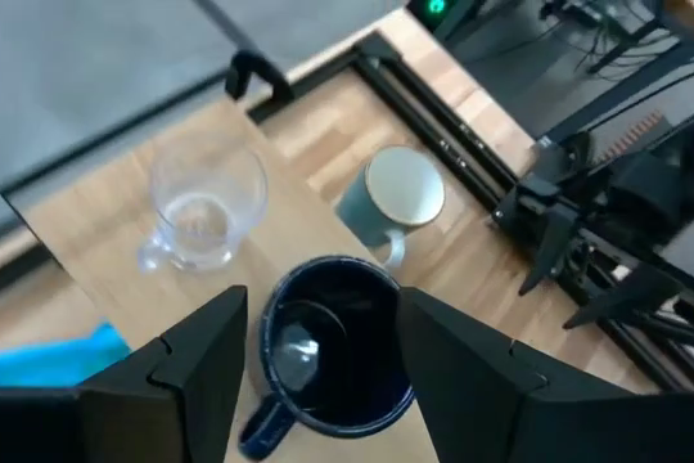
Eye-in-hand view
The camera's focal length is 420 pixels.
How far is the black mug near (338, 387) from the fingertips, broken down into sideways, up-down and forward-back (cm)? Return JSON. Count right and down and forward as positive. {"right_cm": 2.2, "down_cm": 14.7, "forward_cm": 14.4}
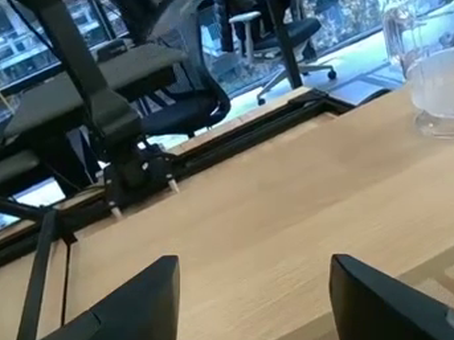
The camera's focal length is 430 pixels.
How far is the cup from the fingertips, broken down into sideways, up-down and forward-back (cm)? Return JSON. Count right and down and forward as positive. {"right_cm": 12.9, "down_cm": -6.0, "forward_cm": 18.0}
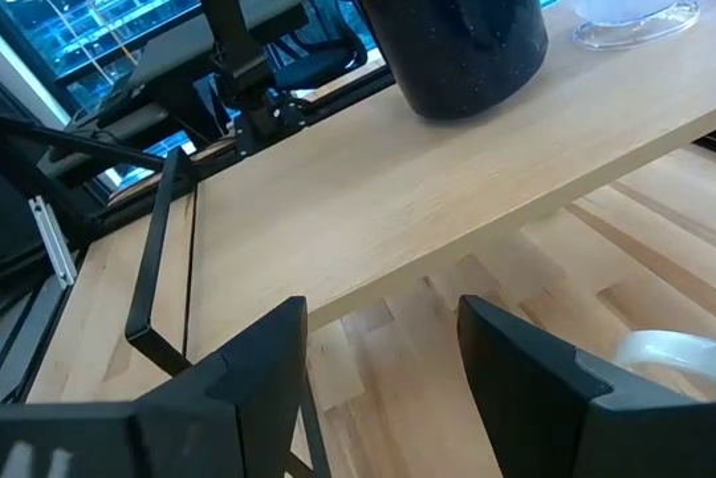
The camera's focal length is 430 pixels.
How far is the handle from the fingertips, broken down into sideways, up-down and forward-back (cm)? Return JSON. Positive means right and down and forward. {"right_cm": 12.1, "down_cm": 4.2, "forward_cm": 4.0}
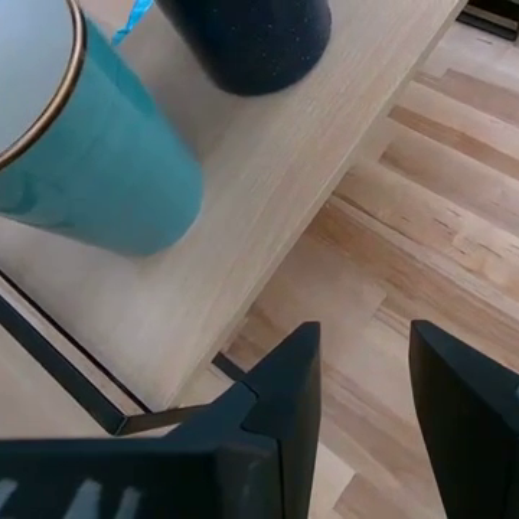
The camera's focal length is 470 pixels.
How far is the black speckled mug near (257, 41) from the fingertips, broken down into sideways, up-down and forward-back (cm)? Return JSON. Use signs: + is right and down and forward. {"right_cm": -4.7, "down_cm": -7.8, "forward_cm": 17.0}
